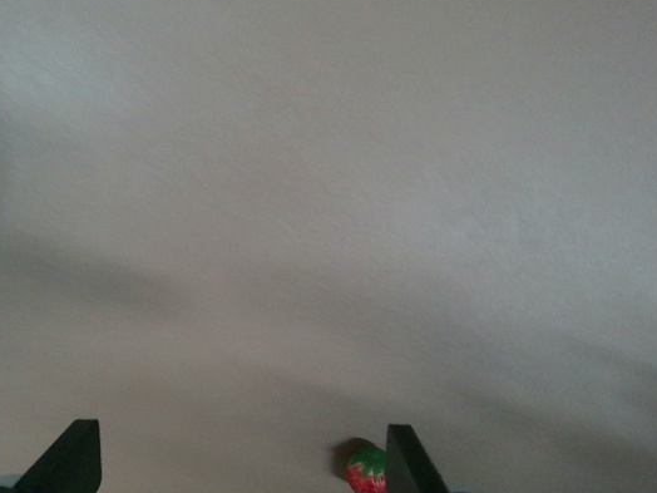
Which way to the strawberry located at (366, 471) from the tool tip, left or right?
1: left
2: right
2: right
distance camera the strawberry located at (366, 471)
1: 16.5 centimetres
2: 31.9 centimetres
2: 31.9 centimetres
